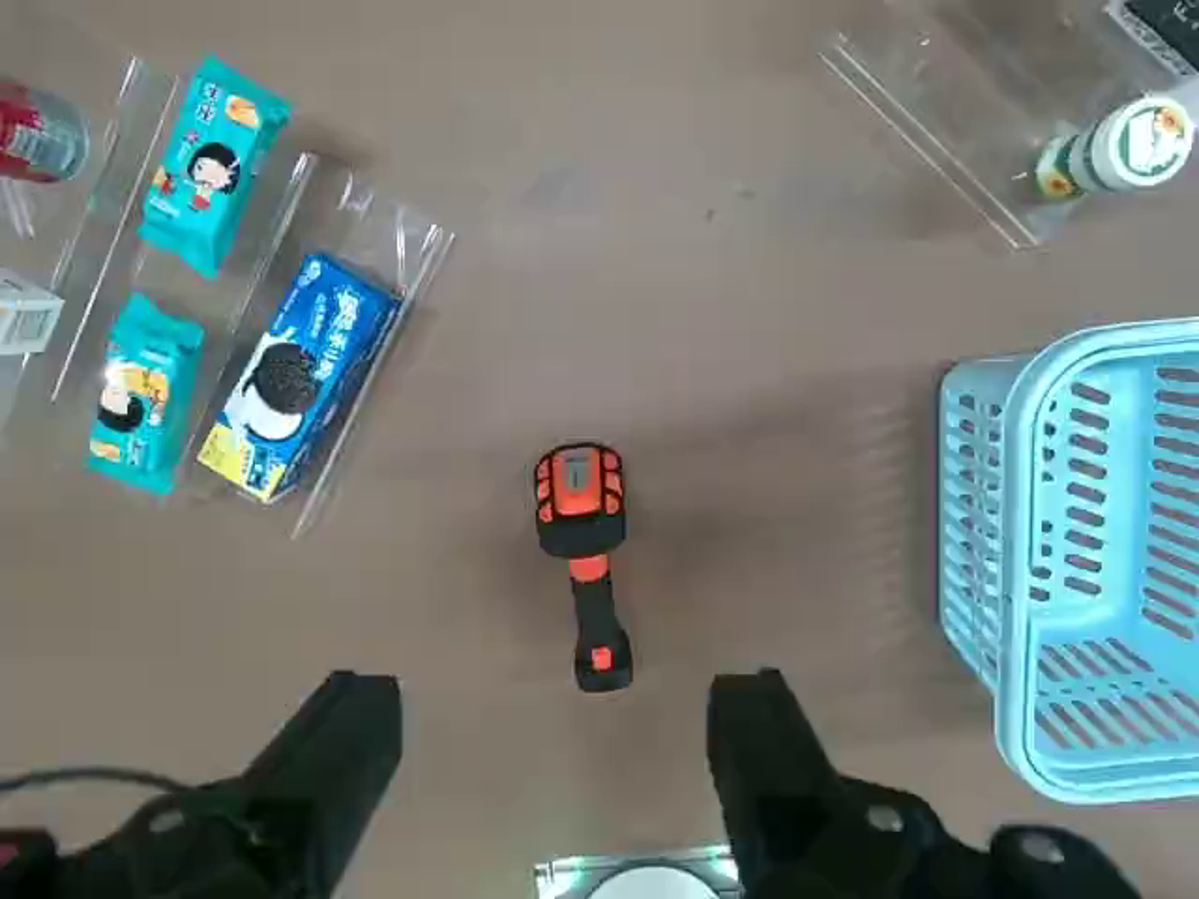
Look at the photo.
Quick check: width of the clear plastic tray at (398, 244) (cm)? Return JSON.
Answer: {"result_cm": 11.4}
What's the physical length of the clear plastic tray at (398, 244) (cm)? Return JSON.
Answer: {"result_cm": 29.9}
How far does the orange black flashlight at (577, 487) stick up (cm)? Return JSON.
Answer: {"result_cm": 7.8}
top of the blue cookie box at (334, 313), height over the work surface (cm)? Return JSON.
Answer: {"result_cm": 8.5}
